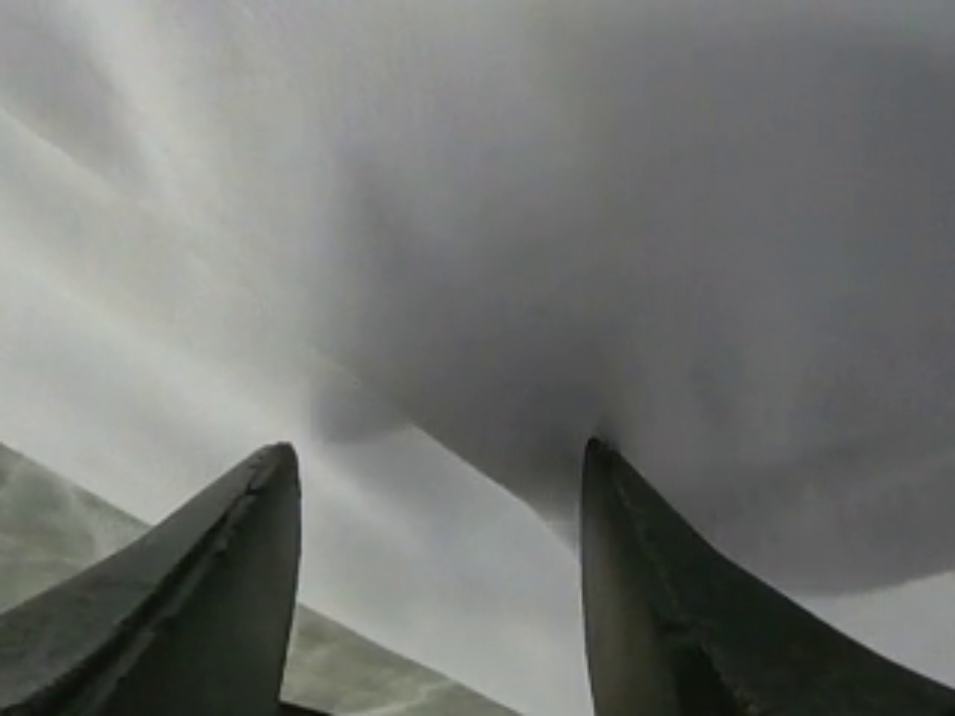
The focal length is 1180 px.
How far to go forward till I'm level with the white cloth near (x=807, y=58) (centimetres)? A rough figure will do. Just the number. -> 1
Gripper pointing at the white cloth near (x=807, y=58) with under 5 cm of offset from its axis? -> Nope.
